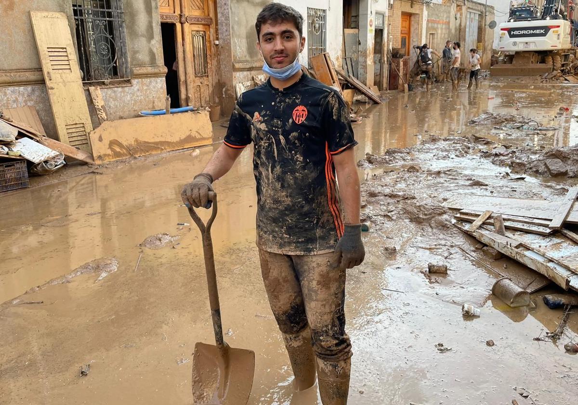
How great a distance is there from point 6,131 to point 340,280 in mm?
5720

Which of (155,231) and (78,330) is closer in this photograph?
(78,330)

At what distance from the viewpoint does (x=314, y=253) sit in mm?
2156

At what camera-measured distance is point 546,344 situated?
301 centimetres

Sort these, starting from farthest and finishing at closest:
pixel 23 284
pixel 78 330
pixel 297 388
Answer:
pixel 23 284 > pixel 78 330 > pixel 297 388

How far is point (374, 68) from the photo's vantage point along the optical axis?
1945 cm

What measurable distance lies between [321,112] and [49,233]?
3.84 m

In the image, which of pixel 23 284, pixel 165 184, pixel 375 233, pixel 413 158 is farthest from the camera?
pixel 413 158

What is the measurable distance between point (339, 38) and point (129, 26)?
9.07m

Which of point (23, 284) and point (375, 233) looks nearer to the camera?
point (23, 284)

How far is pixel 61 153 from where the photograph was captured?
6840 mm

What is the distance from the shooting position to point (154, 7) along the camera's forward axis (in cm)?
926

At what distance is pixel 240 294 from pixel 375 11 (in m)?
17.0

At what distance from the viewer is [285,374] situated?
2779 millimetres

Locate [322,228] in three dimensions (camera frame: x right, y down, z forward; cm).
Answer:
(15, 12, 217)

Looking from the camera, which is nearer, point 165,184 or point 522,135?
point 165,184

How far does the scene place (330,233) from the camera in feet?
7.11

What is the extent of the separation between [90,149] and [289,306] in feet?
20.7

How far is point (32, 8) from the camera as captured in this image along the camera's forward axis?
24.0ft

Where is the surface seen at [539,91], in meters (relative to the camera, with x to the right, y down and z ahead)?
(9.48, -4.21, 18.20)

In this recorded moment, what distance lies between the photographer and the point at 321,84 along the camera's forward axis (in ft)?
6.93

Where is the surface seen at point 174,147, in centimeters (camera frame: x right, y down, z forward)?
(-203, -96, 847)

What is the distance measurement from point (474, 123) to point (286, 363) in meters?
9.63
